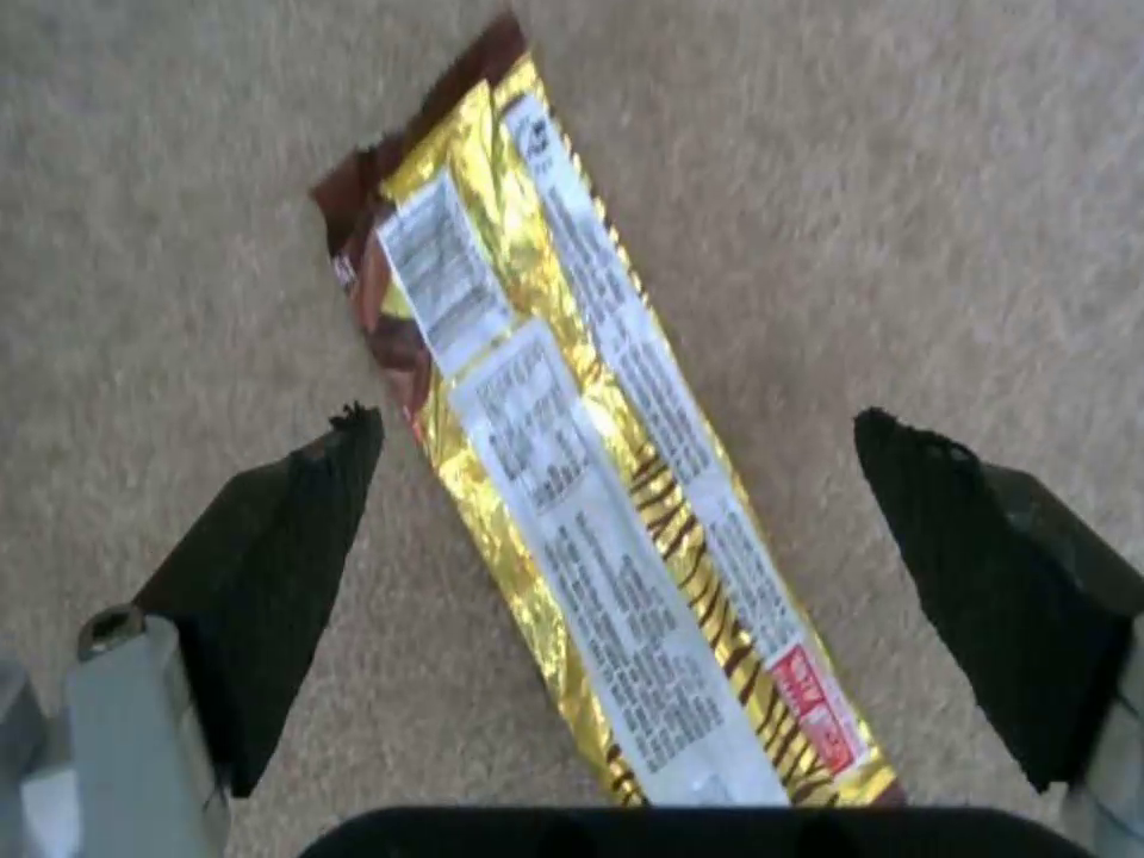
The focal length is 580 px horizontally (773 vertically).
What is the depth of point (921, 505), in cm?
10.2
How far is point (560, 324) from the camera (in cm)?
17.6
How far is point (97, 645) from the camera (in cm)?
6.8
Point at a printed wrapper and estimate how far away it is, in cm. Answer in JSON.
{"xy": [514, 335], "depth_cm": 17.5}
